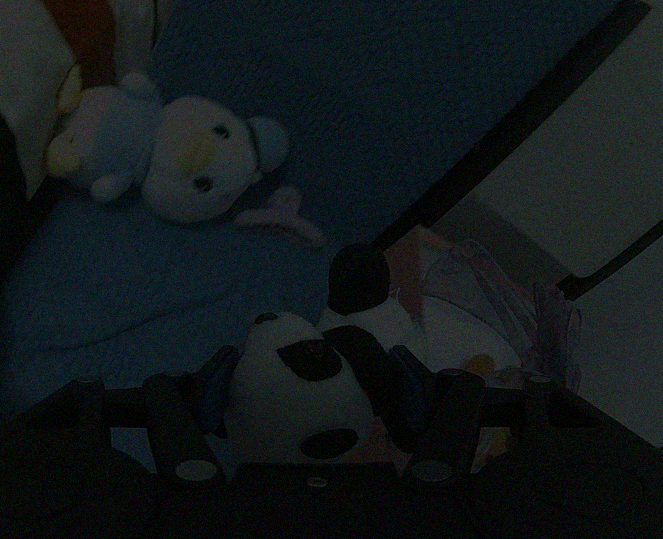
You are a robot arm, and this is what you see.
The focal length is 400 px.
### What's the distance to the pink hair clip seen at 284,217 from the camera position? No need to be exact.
The camera is 466 mm from the pink hair clip seen at 284,217.

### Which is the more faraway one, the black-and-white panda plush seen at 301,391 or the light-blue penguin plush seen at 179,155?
Farther: the light-blue penguin plush

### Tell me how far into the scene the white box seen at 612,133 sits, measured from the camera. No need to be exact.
Somewhere near 360 mm.

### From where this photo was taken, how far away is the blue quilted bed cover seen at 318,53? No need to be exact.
354 mm, roughly.

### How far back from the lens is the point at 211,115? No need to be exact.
Approximately 366 mm.

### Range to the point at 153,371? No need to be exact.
Close to 336 mm.

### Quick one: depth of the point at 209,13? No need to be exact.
It's 319 mm away.

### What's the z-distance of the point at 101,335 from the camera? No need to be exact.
The point at 101,335 sits about 322 mm away.

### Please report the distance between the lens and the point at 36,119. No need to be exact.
256 mm from the camera.

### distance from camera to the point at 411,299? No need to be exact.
Roughly 417 mm.

